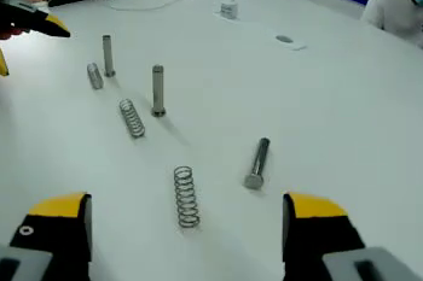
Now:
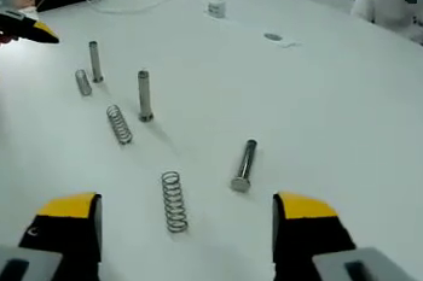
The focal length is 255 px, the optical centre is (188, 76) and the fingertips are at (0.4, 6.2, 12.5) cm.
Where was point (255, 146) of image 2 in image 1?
[268, 145]
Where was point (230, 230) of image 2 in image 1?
[241, 228]
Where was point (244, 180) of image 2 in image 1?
[258, 177]
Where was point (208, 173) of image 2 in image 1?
[220, 169]
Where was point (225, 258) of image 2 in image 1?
[235, 256]
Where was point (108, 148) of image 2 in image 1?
[119, 142]
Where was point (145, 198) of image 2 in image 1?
[155, 193]
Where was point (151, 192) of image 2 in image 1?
[161, 187]
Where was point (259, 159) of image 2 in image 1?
[270, 158]
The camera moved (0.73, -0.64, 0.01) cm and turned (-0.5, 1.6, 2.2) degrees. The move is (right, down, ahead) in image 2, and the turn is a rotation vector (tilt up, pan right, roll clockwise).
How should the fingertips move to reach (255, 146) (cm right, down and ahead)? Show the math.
In image 1: (268, 145)
Lens distortion: small
Corrected for the turn = (268, 145) rotated by (0.5, -1.6, -2.2) degrees = (263, 139)
Parallax in x = 263 - 255 = 8 px, too small to triangulate
Depth by eye ~ 24.2 cm
Right of the camera ~ 6.7 cm
Down from the camera ~ 7.0 cm
From the fingertips = (right, down, depth) - fingertips = (6.7, 7.0, 24.2) - (0.4, 6.2, 12.5) = (6.3, 0.8, 11.7) cm
Would closing now pinch that exact spot? no
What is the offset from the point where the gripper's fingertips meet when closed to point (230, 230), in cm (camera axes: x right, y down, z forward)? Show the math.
In image 1: (241, 228)
Lens distortion: too large to triangulate
Depth by eye ~ 17.0 cm
Right of the camera ~ 3.3 cm
Down from the camera ~ 12.0 cm
From the fingertips = (right, down, depth) - fingertips = (3.3, 12.0, 17.0) - (0.4, 6.2, 12.5) = (2.9, 5.8, 4.5) cm
Would closing now pinch that exact spot? no
